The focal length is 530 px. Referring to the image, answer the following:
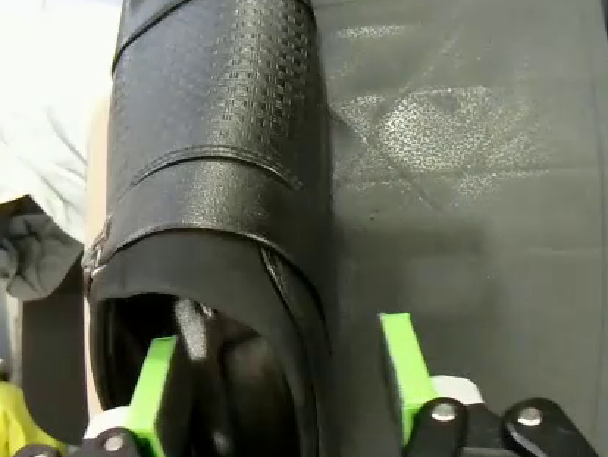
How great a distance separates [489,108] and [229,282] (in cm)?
12.9

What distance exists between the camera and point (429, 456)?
0.302 feet

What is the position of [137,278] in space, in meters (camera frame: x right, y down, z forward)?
(-0.042, 0.013, 0.130)

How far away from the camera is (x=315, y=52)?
18.2cm

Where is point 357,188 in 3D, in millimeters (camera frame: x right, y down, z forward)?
(21, -16, 210)

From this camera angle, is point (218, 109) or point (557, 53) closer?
point (218, 109)

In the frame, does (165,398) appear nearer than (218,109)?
Yes

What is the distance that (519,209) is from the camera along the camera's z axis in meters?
0.199

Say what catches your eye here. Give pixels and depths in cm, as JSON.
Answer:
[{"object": "stand", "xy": [461, 132], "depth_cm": 20.0}]

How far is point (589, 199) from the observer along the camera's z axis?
0.193 meters

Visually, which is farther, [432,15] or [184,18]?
[432,15]

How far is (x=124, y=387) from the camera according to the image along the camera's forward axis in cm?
14.7

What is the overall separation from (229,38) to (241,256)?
0.251 feet

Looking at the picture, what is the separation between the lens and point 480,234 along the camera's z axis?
0.663 ft

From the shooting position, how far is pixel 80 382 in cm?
84.6

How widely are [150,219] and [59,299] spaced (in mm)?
849

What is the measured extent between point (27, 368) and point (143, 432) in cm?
92.8

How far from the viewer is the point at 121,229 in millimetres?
145
